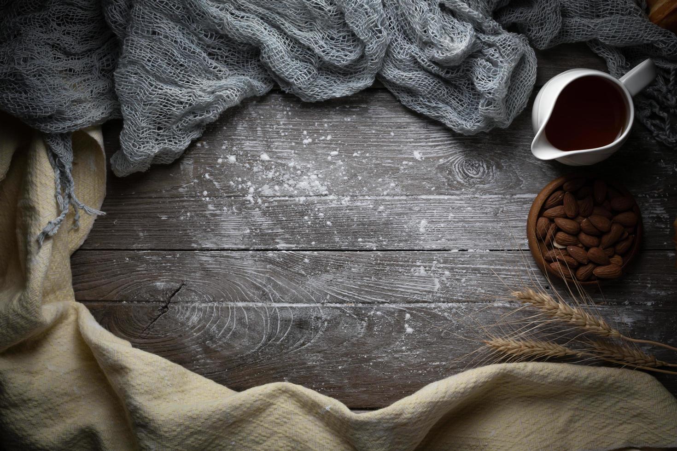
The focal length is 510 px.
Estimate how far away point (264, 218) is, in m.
0.511
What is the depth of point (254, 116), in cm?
51.6
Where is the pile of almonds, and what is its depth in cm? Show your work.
Pixel: (587, 230)
Edge pixels: (578, 279), (596, 181)
Apparent span = √((596 - 578)² + (279 - 181)²) = 100 px
Real span ≈ 9.5 cm
Distance = focal length × real span / apparent span = 510 × 9.5 / 100 = 48.5 cm
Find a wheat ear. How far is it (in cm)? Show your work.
Pixel: (530, 348)
Edge pixels: (482, 342), (580, 353)
Apparent span = √((580 - 482)² + (353 - 342)²) = 99 px
Real span ≈ 9.0 cm
Distance = focal length × real span / apparent span = 510 × 9.0 / 99 = 46.4 cm
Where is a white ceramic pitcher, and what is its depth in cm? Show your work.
Pixel: (551, 97)
Edge pixels: (531, 148), (655, 66)
Apparent span = √((655 - 531)² + (148 - 66)²) = 149 px
Real span ≈ 13.3 cm
Distance = focal length × real span / apparent span = 510 × 13.3 / 149 = 45.5 cm
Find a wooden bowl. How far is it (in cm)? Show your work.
Pixel: (540, 245)
Edge pixels: (527, 228), (642, 228)
Apparent span = 642 - 527 = 115 px
Real span ≈ 11.0 cm
Distance = focal length × real span / apparent span = 510 × 11.0 / 115 = 48.8 cm
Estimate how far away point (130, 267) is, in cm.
51.4
